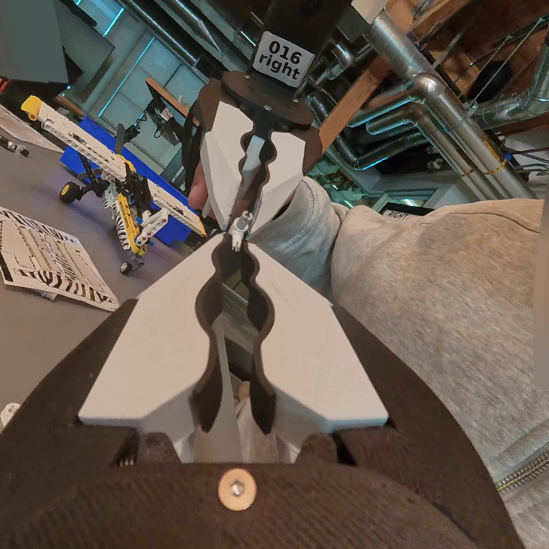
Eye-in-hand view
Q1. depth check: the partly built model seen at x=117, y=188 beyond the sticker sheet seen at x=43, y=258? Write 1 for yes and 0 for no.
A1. 1

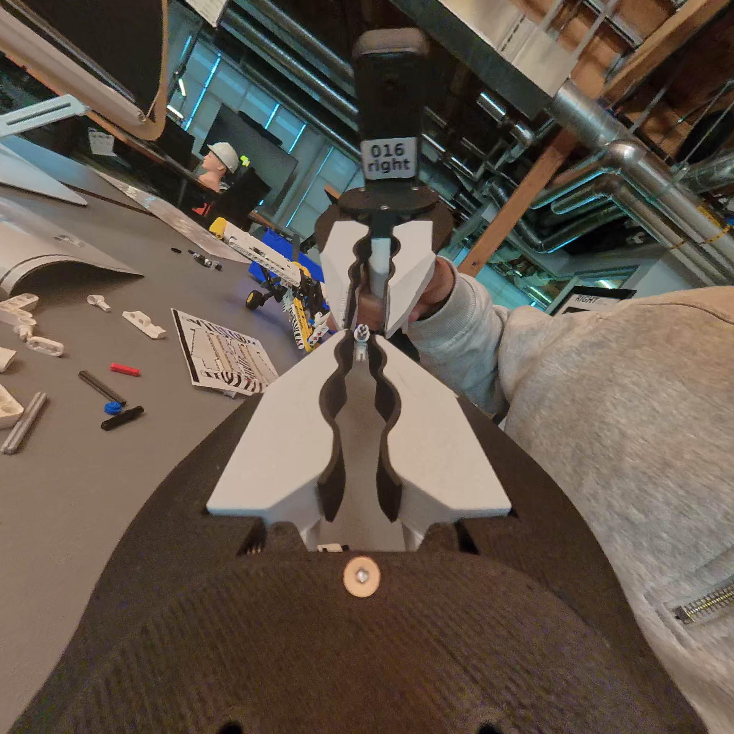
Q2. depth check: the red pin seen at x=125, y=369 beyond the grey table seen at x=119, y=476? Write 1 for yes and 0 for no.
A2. 1

